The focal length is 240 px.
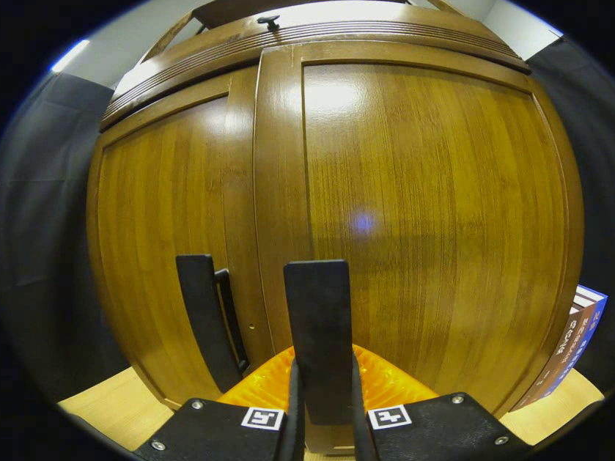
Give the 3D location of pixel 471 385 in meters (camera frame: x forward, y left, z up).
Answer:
(0.154, -0.178, -0.193)

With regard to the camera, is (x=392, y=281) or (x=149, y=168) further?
(x=149, y=168)

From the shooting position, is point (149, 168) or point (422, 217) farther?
point (149, 168)

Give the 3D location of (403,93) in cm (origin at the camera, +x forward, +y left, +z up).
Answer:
(14.8, -7.5, 12.7)

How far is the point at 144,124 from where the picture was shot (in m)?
0.199

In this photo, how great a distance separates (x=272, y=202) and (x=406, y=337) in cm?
16.3

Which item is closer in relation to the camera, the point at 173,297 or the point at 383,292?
the point at 383,292

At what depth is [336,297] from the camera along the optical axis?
117 mm

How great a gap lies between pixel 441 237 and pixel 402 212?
3.8cm

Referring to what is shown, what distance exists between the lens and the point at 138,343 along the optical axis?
238mm

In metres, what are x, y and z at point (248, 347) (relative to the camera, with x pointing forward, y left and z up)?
(0.185, 0.056, -0.119)

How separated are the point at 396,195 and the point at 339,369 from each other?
0.445 feet

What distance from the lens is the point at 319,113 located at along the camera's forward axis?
0.532 feet

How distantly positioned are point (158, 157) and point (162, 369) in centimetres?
31.8

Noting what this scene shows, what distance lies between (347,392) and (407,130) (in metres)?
0.208

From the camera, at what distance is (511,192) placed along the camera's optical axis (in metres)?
0.138

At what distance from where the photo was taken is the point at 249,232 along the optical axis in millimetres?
175

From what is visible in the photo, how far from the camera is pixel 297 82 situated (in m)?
0.159

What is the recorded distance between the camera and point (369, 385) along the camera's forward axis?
3.47 inches

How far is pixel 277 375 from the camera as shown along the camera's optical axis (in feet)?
0.340

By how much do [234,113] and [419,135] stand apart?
6.00 inches
